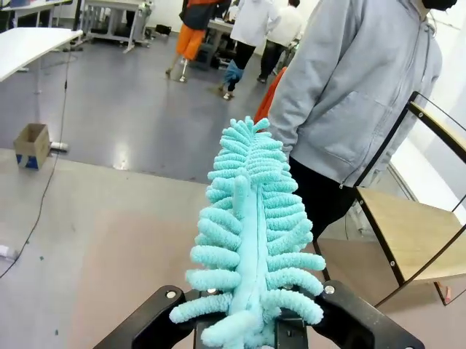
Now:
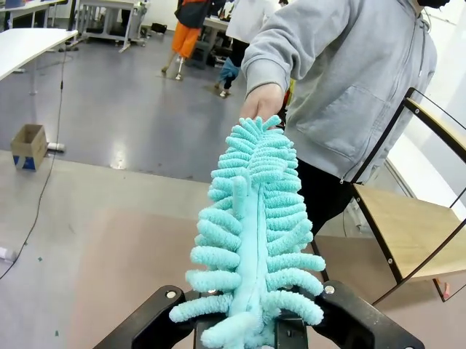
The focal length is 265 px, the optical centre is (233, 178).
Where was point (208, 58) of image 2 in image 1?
[212, 60]
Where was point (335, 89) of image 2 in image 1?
[337, 93]
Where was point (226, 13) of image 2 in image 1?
[230, 15]
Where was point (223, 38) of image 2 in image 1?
[228, 40]
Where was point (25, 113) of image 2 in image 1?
[28, 111]
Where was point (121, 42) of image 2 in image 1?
[126, 43]
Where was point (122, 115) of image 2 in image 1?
[126, 116]
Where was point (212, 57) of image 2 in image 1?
[217, 59]
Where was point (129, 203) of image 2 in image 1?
[132, 204]
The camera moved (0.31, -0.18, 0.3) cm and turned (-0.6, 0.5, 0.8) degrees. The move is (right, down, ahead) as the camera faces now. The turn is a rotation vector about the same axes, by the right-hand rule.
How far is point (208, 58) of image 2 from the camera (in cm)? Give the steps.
Same point in image 1: (212, 60)
Lens distortion: too large to triangulate
Depth by eye ≈ 430.2 cm
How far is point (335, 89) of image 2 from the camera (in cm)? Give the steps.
Same point in image 1: (337, 93)
Lens distortion: too large to triangulate
Depth by eye ≈ 60.0 cm
